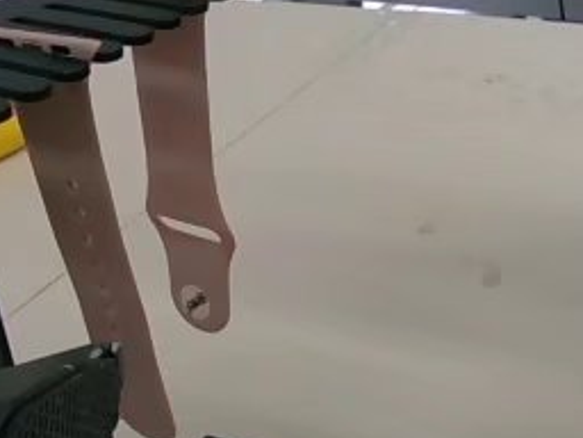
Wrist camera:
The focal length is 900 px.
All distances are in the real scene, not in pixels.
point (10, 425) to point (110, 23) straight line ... 125 mm
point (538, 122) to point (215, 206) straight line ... 377 mm
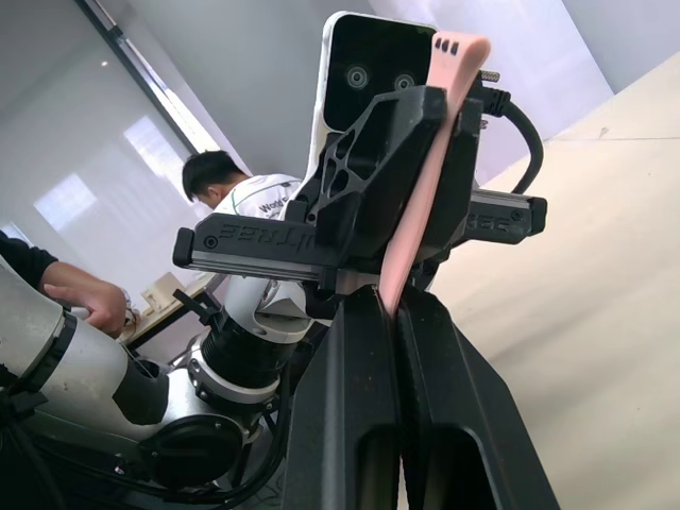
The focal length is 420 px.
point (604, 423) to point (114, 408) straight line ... 272 mm
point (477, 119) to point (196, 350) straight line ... 268 mm
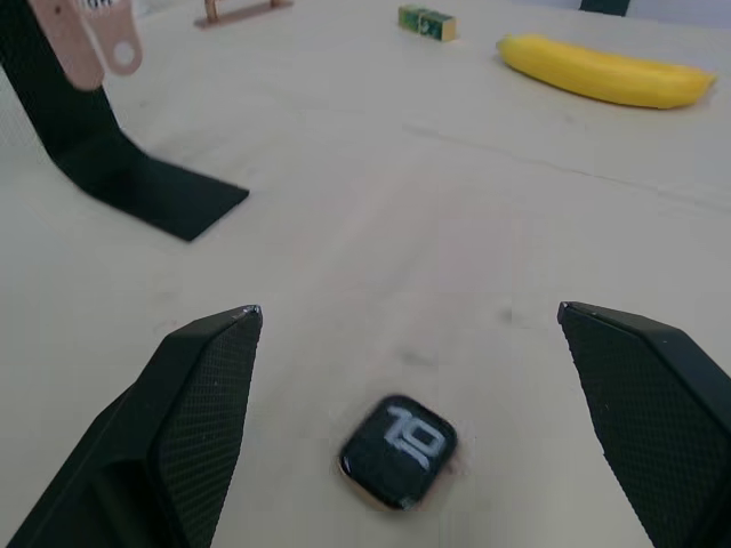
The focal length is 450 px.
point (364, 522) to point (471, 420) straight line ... 52 mm
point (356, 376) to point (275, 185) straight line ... 146 mm
